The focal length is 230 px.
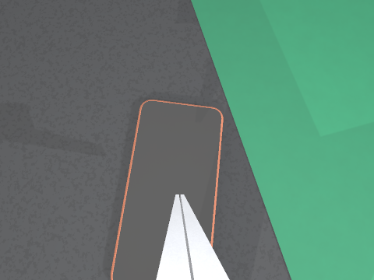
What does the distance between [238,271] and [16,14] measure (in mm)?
331

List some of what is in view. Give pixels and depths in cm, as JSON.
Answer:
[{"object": "phone", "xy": [161, 173], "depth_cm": 19.5}]

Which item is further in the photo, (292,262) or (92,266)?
(292,262)

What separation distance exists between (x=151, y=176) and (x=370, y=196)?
38.76 inches

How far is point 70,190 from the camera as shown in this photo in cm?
19.3

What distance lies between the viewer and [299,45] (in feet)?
3.305

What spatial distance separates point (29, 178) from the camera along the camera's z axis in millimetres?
192

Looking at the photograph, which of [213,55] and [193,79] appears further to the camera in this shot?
[213,55]

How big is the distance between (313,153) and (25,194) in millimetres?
938

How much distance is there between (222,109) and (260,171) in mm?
700

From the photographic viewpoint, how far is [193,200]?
0.192m

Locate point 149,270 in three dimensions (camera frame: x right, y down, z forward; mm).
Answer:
(-29, 103, 177)

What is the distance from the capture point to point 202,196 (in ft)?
0.635

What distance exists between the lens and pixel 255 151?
882 millimetres

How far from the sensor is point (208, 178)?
7.78 inches

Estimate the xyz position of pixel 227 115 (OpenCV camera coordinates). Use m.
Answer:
(0.038, -0.023, 0.221)

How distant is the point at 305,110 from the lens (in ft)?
3.080
